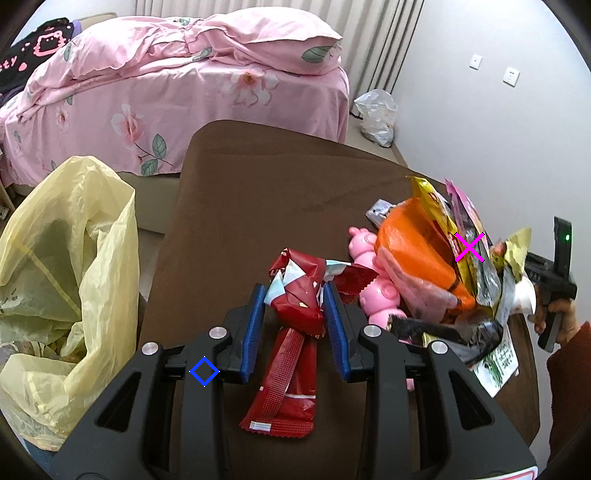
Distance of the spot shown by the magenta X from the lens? That's 13.5 cm.
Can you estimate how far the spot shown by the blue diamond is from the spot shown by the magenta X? approx 18.3 cm
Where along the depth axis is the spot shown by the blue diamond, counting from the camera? Looks like 5.6 cm.
